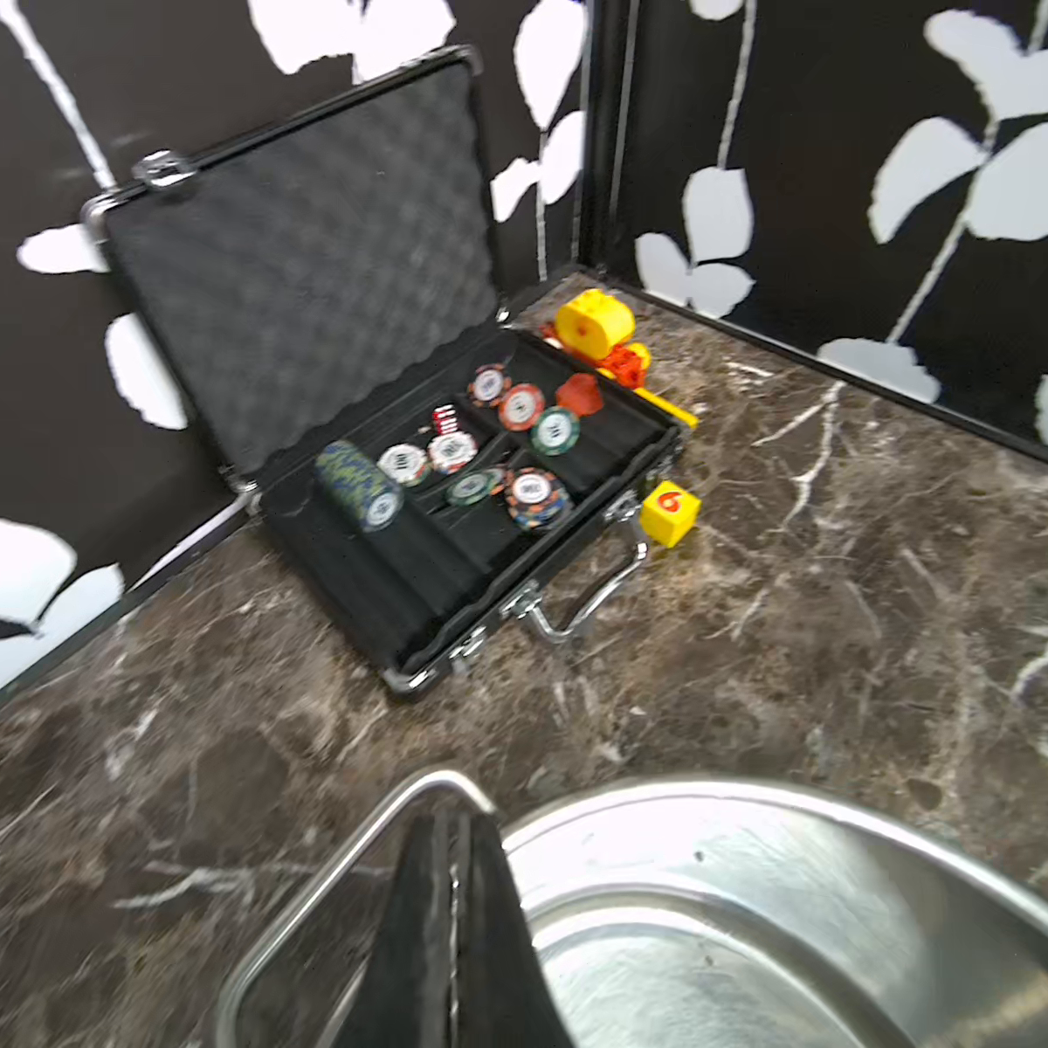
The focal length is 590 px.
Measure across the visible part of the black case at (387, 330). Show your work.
Actual size ≈ 36.0 cm
Edges: (272, 127), (561, 638)
Size in the image = √((561 - 272)² + (638 - 127)²) = 587 px
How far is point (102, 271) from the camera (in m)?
0.36
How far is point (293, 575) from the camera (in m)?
0.45
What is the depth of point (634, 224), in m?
0.67
